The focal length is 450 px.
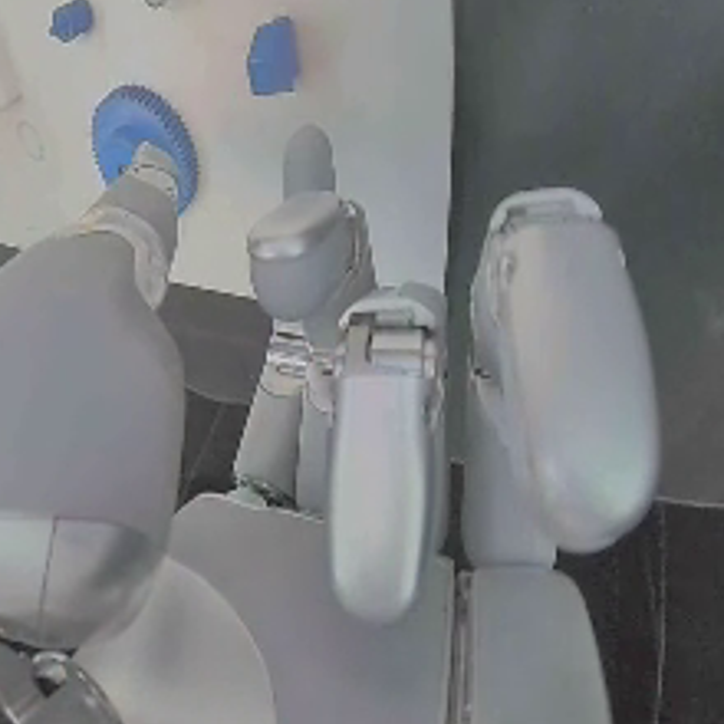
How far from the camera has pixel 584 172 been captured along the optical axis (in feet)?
0.533

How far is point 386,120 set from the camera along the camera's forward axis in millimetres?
161

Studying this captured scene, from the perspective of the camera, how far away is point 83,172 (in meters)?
0.209

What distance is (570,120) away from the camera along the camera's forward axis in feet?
0.491

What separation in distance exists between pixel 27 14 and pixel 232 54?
0.117m

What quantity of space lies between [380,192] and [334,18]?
64mm

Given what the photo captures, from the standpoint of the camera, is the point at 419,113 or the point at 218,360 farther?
the point at 218,360

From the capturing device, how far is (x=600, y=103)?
0.468ft

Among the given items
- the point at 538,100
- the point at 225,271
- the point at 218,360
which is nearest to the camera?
the point at 538,100

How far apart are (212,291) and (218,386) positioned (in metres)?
0.081

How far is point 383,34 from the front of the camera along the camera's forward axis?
13.7 centimetres

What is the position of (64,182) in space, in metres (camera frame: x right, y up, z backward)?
(-0.179, 0.085, -0.218)

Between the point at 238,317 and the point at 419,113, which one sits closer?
the point at 419,113

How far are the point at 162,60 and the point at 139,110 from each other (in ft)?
0.074

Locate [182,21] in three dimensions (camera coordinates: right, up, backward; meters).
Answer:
(-0.066, 0.108, -0.143)

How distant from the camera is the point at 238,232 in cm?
22.4

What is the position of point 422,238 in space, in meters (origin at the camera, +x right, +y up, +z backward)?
(0.028, 0.043, -0.197)

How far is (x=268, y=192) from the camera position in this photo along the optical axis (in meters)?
0.202

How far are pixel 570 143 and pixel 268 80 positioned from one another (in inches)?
4.51

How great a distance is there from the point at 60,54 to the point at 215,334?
0.180 meters

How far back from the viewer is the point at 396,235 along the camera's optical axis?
7.89 inches

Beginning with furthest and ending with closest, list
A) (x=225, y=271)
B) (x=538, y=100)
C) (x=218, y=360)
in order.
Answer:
(x=218, y=360)
(x=225, y=271)
(x=538, y=100)

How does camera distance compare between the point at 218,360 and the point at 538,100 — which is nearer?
the point at 538,100
